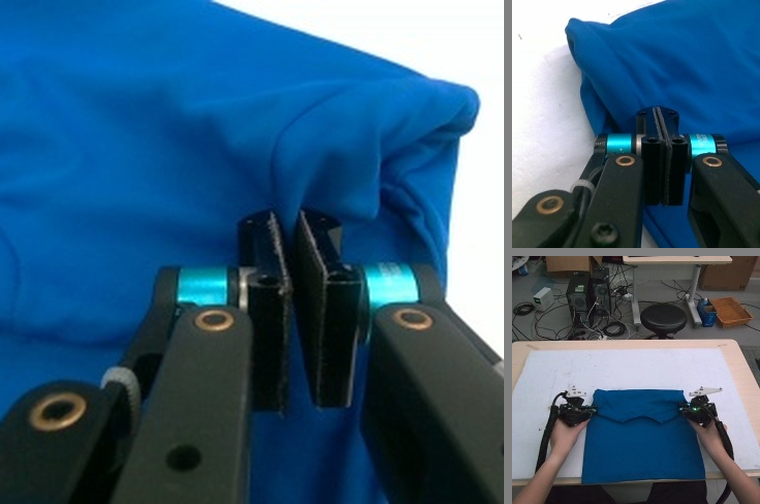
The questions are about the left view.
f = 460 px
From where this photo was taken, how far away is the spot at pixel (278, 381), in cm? 8.7 cm.
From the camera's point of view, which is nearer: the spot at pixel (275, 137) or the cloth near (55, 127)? The spot at pixel (275, 137).
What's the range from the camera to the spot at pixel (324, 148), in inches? 4.3 in.
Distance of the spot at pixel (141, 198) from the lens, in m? 0.126 m.
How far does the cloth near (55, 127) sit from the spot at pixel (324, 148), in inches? 3.4 in.
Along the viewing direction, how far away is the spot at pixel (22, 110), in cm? 14.7 cm.
